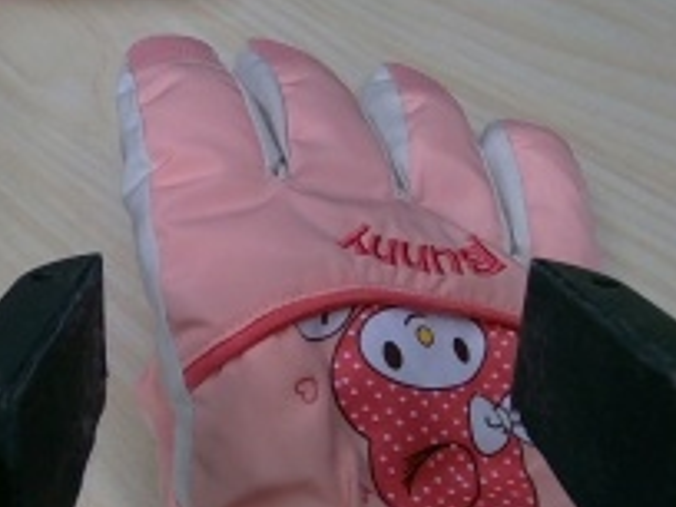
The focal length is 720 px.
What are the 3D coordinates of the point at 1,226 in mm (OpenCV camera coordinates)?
(-93, -7, 188)

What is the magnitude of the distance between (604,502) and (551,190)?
4.21 inches

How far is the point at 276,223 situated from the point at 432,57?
11.4cm

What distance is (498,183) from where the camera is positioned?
17.6 cm

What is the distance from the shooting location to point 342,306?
0.418 feet

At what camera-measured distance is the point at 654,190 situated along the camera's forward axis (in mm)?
205

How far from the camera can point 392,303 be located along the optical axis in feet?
0.430

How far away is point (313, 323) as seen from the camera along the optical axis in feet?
0.409

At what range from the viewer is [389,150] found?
0.168 metres

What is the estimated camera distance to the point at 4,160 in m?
0.200

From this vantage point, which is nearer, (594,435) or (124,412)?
(594,435)

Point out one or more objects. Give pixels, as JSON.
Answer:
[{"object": "pink glove", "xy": [336, 352]}]

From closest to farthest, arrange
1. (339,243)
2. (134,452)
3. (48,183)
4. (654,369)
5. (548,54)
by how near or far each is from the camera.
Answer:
(654,369) → (339,243) → (134,452) → (48,183) → (548,54)

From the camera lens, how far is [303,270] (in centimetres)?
12.9

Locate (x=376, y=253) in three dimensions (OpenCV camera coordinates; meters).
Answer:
(0.007, 0.000, 0.137)

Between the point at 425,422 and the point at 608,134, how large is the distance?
0.126 m

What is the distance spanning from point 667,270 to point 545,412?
0.116m

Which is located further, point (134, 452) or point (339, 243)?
point (134, 452)
